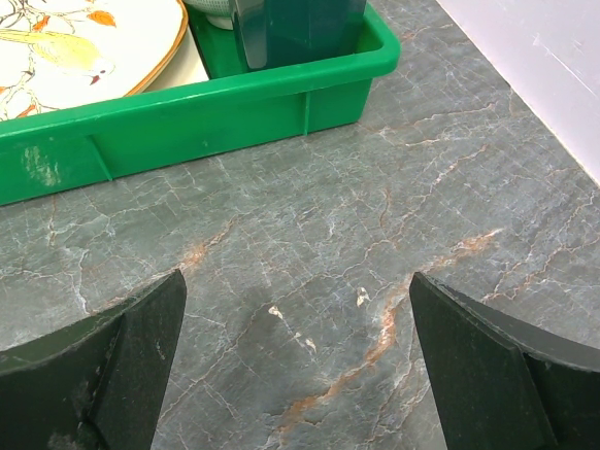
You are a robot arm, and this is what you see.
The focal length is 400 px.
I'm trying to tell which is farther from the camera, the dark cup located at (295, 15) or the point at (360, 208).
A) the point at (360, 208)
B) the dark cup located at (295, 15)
A
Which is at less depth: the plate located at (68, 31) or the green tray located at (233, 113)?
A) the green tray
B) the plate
A
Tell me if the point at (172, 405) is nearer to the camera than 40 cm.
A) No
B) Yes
B
